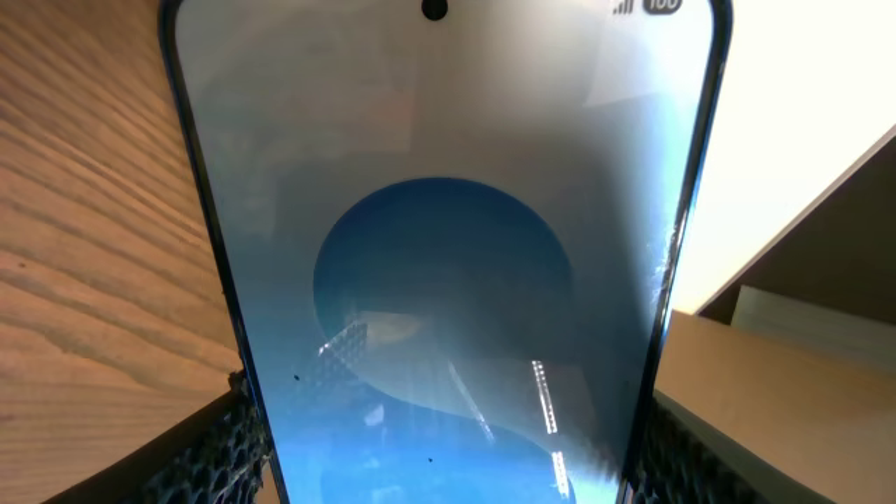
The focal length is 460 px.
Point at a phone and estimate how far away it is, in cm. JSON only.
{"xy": [445, 147], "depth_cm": 6.8}
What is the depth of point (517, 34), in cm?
6.1
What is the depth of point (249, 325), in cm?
8.1
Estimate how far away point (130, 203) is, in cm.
21.0
